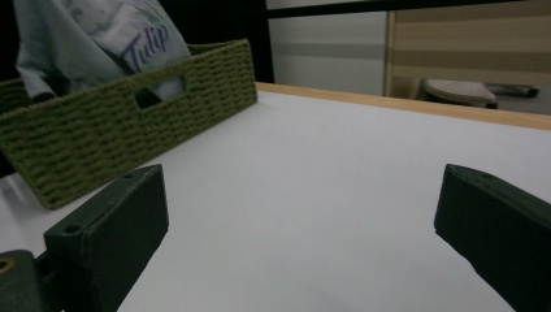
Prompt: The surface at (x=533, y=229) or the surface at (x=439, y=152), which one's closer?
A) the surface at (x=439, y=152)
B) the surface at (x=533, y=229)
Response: B) the surface at (x=533, y=229)

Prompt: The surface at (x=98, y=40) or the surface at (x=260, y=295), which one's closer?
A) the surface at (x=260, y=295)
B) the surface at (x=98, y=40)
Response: A) the surface at (x=260, y=295)

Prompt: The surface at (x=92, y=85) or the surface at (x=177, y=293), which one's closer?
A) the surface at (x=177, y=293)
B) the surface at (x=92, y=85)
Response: A) the surface at (x=177, y=293)

